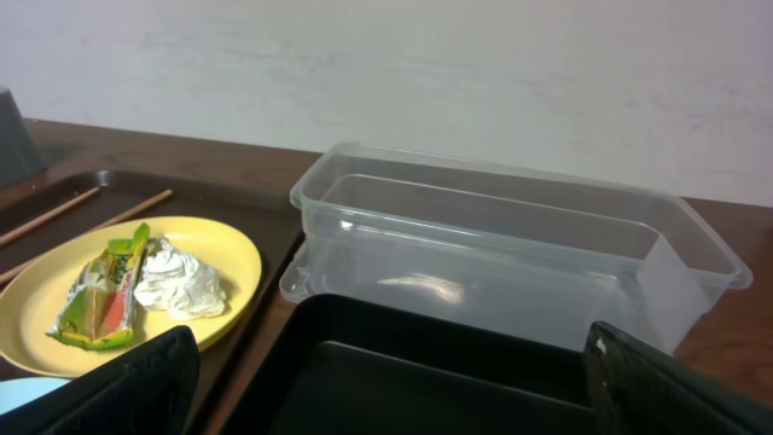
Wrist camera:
<question>Distance the end effector must still advance to come level with the plate at 33,297 in centimeters?</question>
<answer>17.4</answer>
<question>L/R offset to the plate at 33,297 from the tips in centimeters? Count right as positive.</question>
<answer>-27.3</answer>
